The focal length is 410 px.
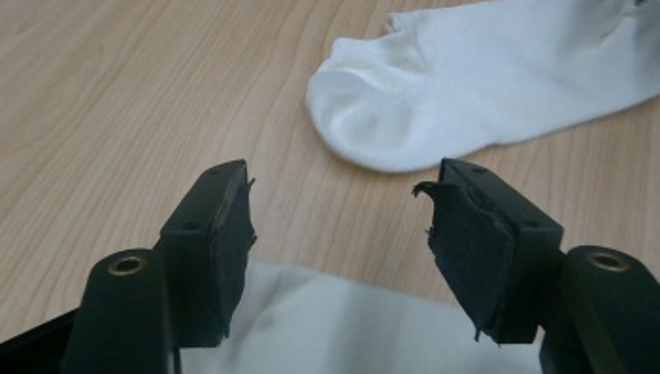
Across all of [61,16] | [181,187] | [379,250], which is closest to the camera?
[379,250]

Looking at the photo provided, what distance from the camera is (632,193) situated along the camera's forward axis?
0.527ft

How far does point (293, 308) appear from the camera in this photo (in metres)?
0.149

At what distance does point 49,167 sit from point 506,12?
0.239 meters

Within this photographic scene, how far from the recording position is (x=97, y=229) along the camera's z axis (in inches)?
6.77

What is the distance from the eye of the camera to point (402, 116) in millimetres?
188

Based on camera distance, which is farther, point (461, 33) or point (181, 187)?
point (461, 33)

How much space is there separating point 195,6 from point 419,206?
0.176 m

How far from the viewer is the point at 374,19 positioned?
0.220 metres

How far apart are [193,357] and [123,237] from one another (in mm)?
61

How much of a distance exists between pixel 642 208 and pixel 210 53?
207mm

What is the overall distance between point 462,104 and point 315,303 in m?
0.110

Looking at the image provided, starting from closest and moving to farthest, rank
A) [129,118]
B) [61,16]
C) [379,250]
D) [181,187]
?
[379,250], [181,187], [129,118], [61,16]

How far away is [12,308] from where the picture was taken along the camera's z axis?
15.7cm

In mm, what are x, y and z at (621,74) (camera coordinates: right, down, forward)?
(131, -50, 189)

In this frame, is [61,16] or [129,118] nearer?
[129,118]

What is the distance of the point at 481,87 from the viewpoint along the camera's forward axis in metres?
0.192

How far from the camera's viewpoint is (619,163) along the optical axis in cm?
16.7

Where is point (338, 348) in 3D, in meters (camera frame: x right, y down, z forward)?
(0.003, 0.056, 0.141)

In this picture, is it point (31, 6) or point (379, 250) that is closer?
point (379, 250)

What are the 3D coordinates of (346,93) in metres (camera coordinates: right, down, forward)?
(0.007, -0.044, 0.196)

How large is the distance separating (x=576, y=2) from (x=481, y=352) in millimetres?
184

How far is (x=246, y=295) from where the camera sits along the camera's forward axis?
0.153 m
